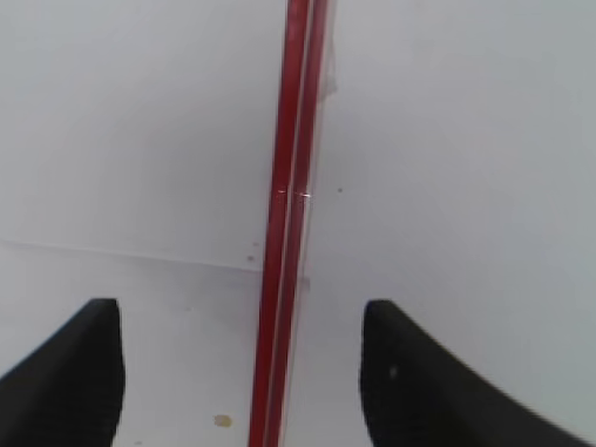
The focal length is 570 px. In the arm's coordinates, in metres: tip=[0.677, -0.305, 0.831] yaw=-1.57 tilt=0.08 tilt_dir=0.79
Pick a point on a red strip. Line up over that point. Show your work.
Red strip: at (293, 217)
Going straight down, the gripper lands at: (253, 237)
Offset right in the image: about 0.012 m
Offset up in the image: about 0.006 m
Image right, in the arm's axes = (cos(yaw), sin(yaw)) = (cos(-1.57), sin(-1.57)) = (0.001, -1.000)
Image up, in the arm's axes = (-sin(yaw), cos(yaw)) = (1.000, 0.001)
Move = offset right * image right + offset up * image up = 0.012 * (0.001, -1.000) + 0.006 * (1.000, 0.001) = (0.006, -0.012) m
New position = tip + move = (0.677, -0.305) + (0.006, -0.012) = (0.683, -0.317) m
Length of the move = sqrt(0.006^2 + (-0.012)^2) = 0.013 m
Lined up to begin with (within 0.02 m)? 0.013 < 0.02, so yes
